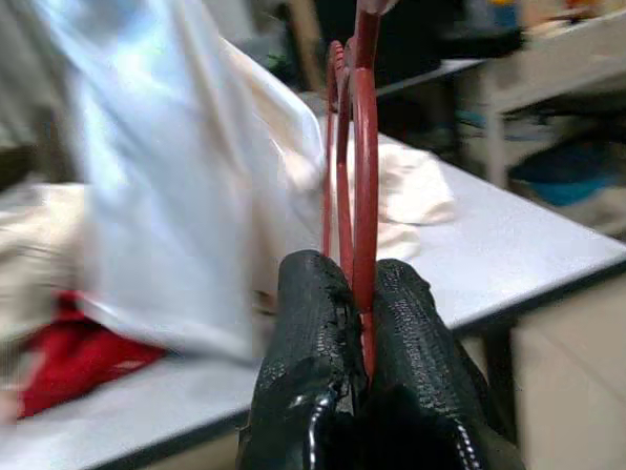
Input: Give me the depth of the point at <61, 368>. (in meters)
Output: Approx. 0.296 m
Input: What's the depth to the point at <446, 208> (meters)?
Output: Approx. 0.384 m
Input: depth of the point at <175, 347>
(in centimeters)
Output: Approx. 29.4 cm
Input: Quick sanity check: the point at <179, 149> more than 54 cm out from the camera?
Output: Nope
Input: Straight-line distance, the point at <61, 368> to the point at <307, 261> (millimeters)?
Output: Approx. 288 mm
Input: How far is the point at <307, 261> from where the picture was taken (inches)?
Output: Approx. 3.2 in
